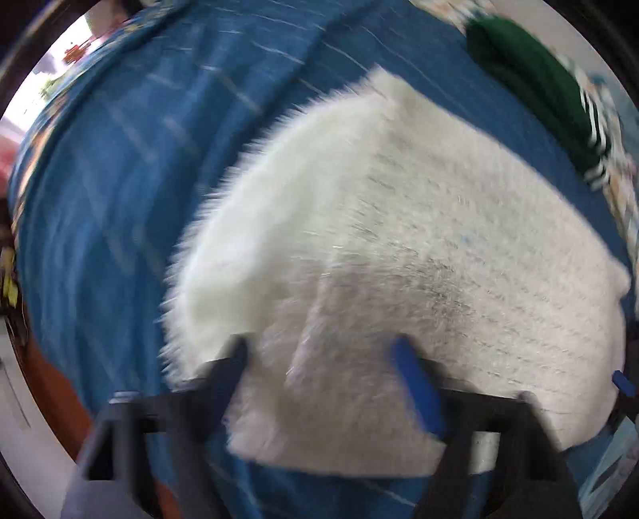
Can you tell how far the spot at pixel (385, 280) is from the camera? 134 mm
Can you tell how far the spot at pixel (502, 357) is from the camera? 135 mm
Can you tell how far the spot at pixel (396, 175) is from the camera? 146 mm
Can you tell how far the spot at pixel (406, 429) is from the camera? 119 mm
